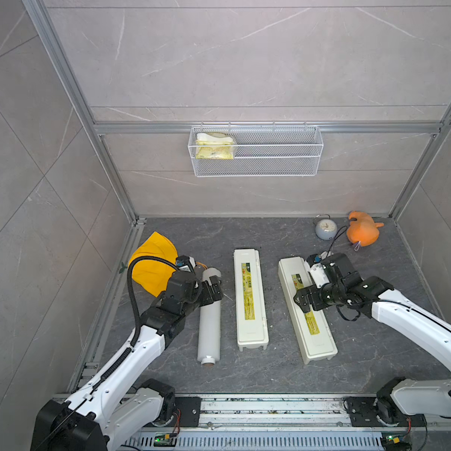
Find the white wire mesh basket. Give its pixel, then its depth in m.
(302, 154), 0.896 m
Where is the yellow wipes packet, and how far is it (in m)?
(210, 145), 0.889 m
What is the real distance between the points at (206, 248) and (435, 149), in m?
0.925
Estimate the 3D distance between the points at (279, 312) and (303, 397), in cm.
26.4
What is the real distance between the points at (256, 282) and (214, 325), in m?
0.192
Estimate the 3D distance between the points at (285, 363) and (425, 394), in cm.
38.3
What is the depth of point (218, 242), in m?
1.139
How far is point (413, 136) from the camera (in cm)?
98.7
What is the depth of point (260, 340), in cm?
81.0
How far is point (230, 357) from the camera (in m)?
0.846
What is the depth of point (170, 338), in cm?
58.7
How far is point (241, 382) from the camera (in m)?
0.805
